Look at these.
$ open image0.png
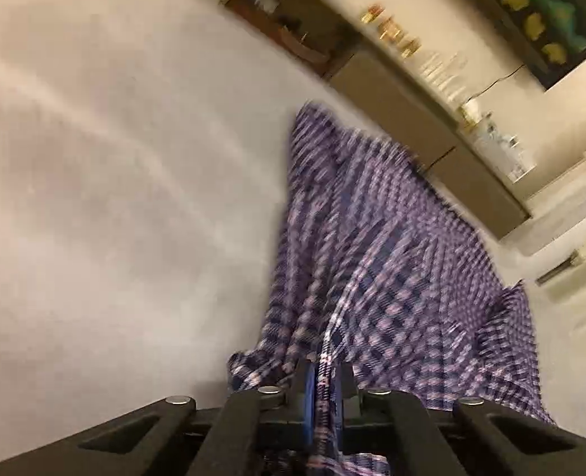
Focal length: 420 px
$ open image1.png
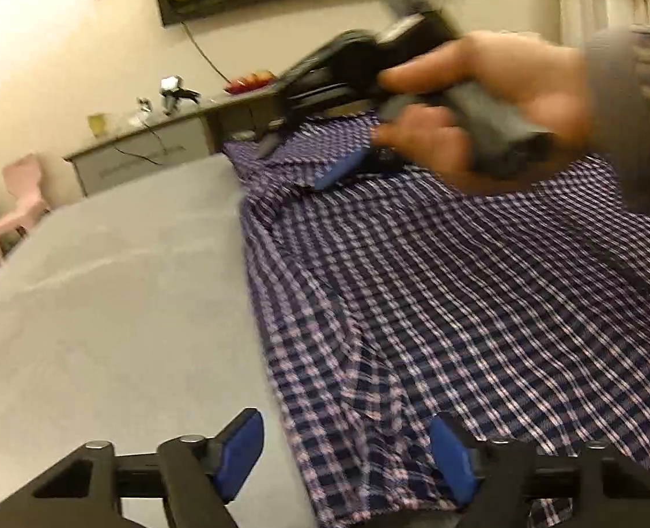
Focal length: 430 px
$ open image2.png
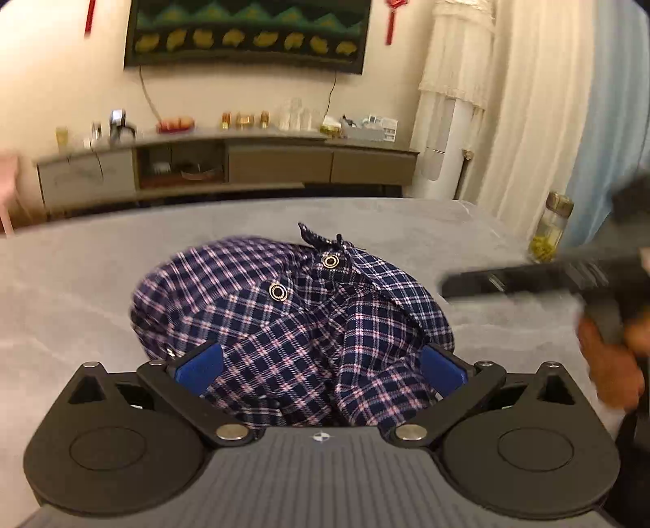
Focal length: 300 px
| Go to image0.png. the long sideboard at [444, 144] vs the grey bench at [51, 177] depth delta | 1.52 m |
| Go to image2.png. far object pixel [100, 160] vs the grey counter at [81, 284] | pixel [100, 160] |
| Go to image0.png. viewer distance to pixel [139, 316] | 0.18 m |
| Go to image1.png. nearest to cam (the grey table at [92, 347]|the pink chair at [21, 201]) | the grey table |
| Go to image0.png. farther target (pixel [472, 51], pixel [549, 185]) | pixel [549, 185] |
